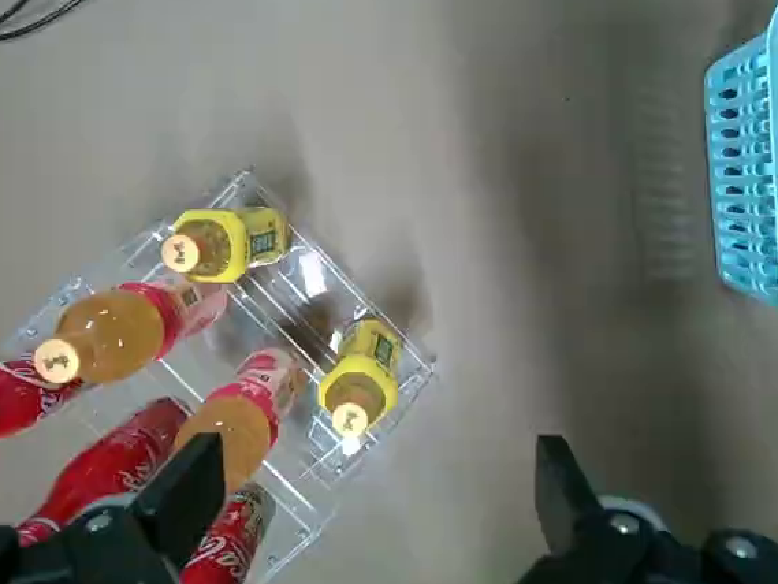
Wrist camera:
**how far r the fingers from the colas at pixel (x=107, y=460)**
12.2 inches.

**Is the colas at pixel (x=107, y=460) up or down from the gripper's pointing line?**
Down.

